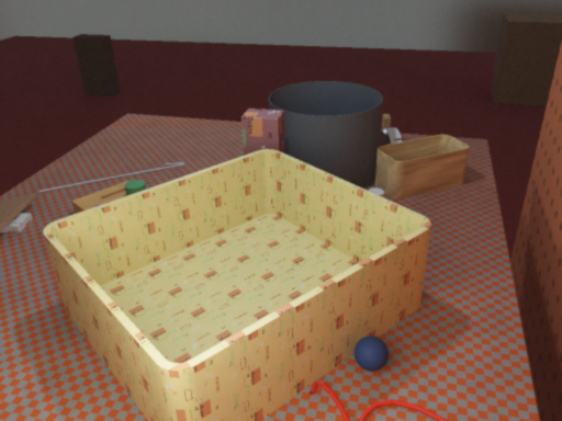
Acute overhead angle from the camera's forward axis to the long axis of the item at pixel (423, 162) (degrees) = 68
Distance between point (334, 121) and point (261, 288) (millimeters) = 367
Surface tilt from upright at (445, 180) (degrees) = 0
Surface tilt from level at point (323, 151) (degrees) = 90
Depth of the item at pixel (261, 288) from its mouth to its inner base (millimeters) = 127
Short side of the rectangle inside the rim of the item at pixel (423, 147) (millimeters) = 82
